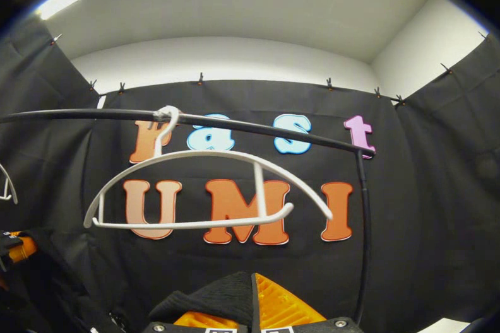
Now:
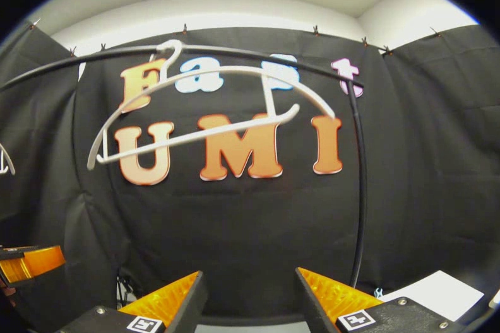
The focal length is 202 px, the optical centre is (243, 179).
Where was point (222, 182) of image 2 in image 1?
[226, 246]
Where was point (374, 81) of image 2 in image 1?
[386, 137]
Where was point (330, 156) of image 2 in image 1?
[339, 223]
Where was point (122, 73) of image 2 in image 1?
[137, 121]
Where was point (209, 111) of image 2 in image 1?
[218, 174]
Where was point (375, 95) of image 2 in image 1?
[388, 153]
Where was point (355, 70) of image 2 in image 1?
[367, 128]
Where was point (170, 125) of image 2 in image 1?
[178, 184]
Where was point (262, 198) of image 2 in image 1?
[266, 264]
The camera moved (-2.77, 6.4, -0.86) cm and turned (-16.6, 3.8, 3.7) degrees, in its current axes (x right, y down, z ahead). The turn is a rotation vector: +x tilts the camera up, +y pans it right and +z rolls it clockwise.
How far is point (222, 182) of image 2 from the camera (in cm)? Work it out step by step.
Same point in image 1: (226, 246)
Lens distortion: too large to triangulate
Depth: about 90.4 cm
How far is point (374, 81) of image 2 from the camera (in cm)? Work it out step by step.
Same point in image 1: (386, 137)
Lens distortion: too large to triangulate
Depth: about 90.3 cm
